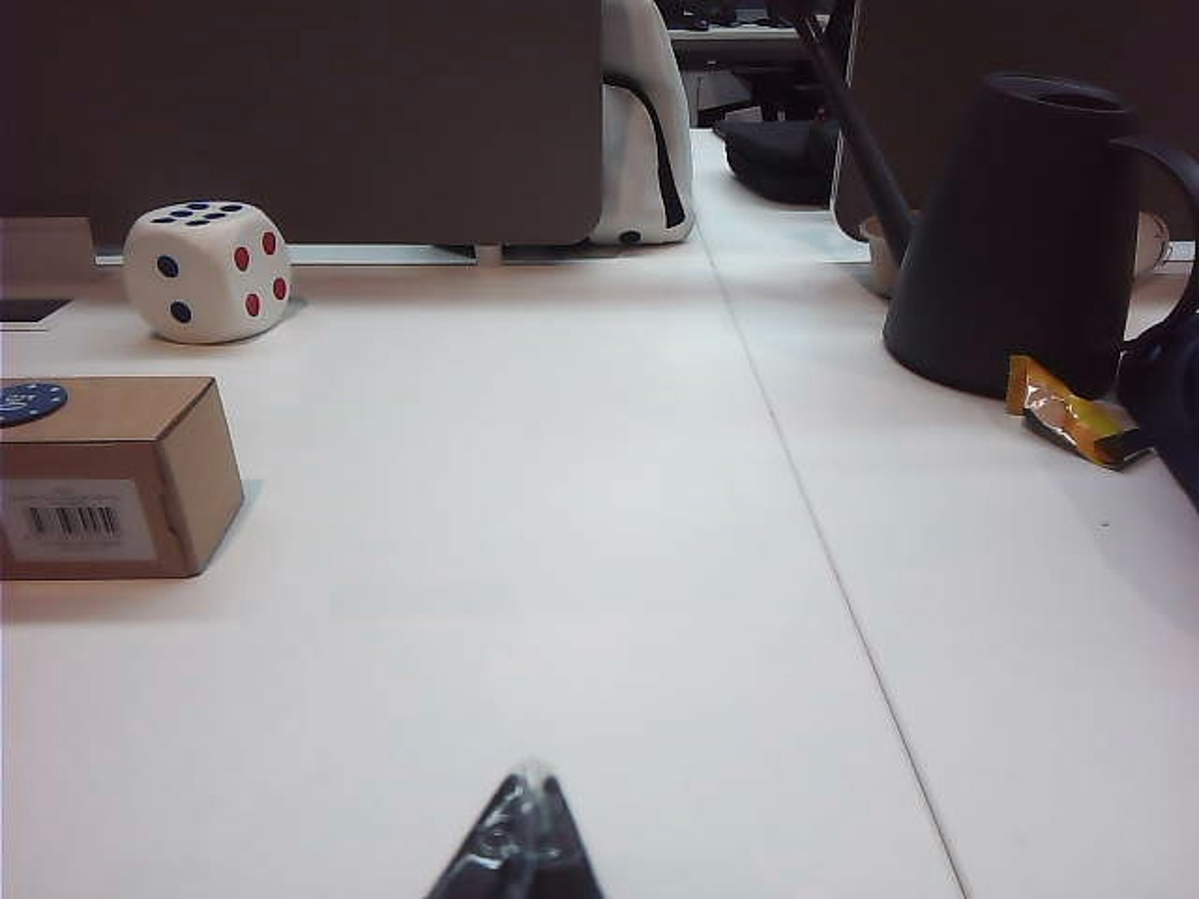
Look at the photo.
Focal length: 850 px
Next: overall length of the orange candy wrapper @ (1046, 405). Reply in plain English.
The true length of the orange candy wrapper @ (1046, 405), not its pixel size, is 80mm.
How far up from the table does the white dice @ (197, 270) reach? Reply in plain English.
The white dice @ (197, 270) rises 80mm from the table.
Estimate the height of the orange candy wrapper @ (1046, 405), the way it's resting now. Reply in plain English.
As it sits, the orange candy wrapper @ (1046, 405) is 24mm tall.
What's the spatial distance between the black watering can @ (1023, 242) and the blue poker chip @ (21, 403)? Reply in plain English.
The straight-line distance between the black watering can @ (1023, 242) and the blue poker chip @ (21, 403) is 507mm.
